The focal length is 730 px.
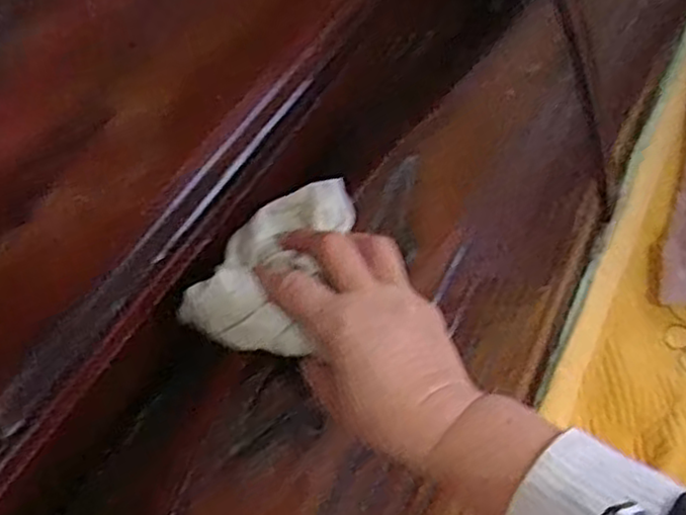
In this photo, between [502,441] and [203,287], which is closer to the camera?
[502,441]

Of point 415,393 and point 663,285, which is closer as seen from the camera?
point 415,393

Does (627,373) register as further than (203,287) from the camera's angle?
Yes

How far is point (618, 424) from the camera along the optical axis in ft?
2.543

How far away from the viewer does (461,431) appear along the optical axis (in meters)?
0.348

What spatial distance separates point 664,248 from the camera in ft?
2.876

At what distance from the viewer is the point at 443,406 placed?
0.356 m

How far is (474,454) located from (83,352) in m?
0.202

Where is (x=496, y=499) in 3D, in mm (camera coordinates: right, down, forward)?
(70, 111, 334)

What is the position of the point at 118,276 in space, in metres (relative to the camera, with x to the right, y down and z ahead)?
(-0.120, 0.010, 0.392)

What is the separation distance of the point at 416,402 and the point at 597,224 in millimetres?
604

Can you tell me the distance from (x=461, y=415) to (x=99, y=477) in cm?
25.7

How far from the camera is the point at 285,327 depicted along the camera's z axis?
1.297 feet

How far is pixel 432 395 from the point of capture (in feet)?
1.183

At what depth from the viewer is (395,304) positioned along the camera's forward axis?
38.6cm

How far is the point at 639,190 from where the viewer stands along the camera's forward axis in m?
0.943

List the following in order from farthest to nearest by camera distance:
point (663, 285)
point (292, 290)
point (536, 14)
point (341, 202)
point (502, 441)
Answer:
point (663, 285) → point (536, 14) → point (341, 202) → point (292, 290) → point (502, 441)

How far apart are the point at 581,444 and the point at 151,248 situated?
24.6cm

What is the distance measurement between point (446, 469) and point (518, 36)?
54.9 cm

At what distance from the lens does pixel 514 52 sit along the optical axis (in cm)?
76.9

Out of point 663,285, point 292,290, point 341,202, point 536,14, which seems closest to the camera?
point 292,290

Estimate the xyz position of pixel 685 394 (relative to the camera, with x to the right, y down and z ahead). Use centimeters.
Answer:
(37.5, 14.9, 79.1)

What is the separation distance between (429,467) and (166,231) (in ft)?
0.641
